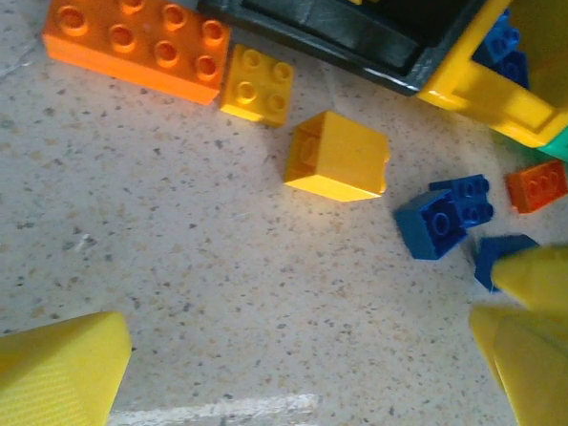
1. Dragging the orange lego located at 107,27 to the right in the image: away from the centre or toward the centre?
Toward the centre
2. If the orange lego located at 107,27 and the yellow brick located at 260,81 traded places, would the yellow brick located at 260,81 then be on the left or right of the orange lego located at 107,27 in the photo?
Left
